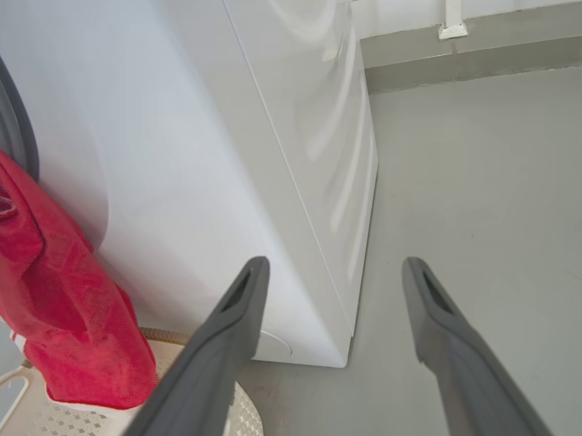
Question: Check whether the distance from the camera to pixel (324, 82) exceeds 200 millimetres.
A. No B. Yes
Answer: B. Yes

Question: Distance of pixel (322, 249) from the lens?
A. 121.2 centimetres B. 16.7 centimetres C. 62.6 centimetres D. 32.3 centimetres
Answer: D. 32.3 centimetres

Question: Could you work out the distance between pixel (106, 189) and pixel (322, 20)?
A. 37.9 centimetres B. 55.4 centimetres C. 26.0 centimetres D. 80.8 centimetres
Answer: C. 26.0 centimetres

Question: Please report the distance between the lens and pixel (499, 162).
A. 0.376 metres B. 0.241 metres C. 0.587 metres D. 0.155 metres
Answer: C. 0.587 metres

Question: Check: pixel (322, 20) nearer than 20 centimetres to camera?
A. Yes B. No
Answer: B. No

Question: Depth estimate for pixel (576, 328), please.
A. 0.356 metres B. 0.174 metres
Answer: A. 0.356 metres

